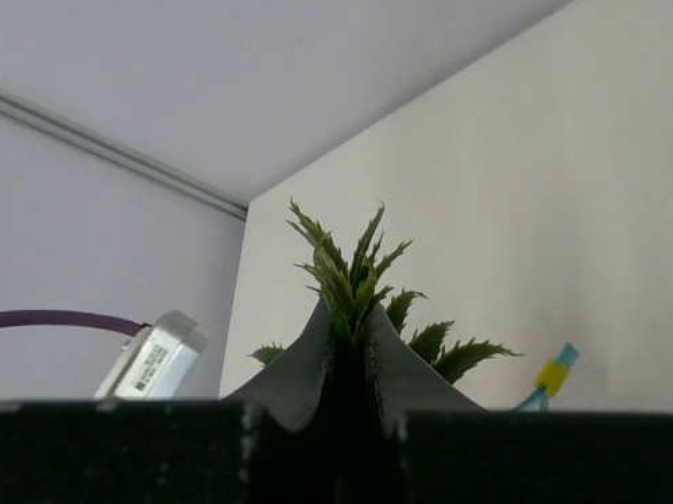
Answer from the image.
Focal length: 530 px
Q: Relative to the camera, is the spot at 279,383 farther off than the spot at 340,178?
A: no
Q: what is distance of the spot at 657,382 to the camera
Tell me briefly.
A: Estimated at 39.3 cm.
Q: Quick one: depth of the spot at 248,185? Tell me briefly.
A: The depth is 102.1 cm.
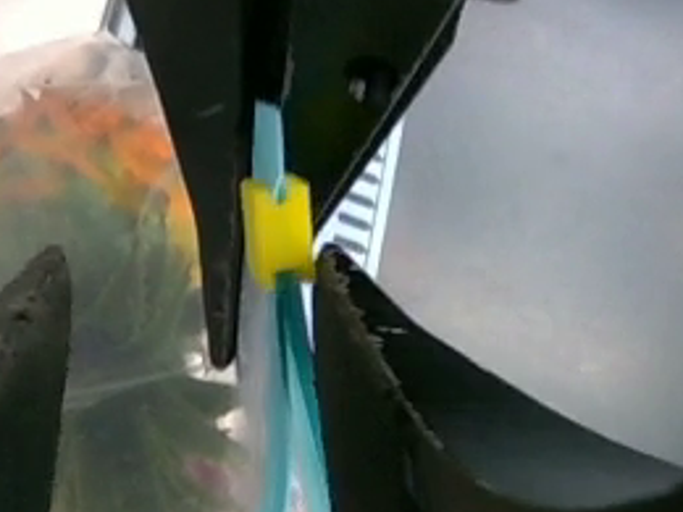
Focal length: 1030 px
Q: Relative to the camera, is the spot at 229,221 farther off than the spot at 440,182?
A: no
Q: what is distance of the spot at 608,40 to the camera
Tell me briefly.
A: Estimated at 58.7 cm.
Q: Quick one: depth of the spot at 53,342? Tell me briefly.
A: The depth is 12.9 cm.
